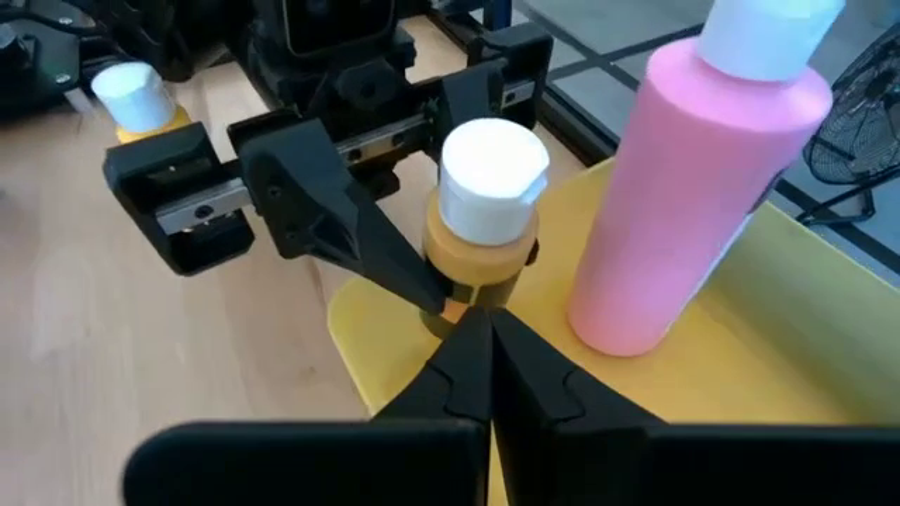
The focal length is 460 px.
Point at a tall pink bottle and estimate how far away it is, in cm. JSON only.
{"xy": [733, 106], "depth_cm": 11.0}
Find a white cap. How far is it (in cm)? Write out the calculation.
Pixel: (495, 159)
Opposite edges: (486, 245), (499, 119)
Size in pixels = √((499 − 486)² + (245 − 119)²) = 127 px
Actual size ≈ 3.5 cm
Distance from the camera = focal length × actual size / size in pixels = 460 × 3.5 / 127 = 12.7 cm
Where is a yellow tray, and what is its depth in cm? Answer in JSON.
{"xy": [776, 353], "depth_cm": 21.3}
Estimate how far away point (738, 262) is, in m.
0.216
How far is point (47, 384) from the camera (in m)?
0.218
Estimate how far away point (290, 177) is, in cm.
14.3
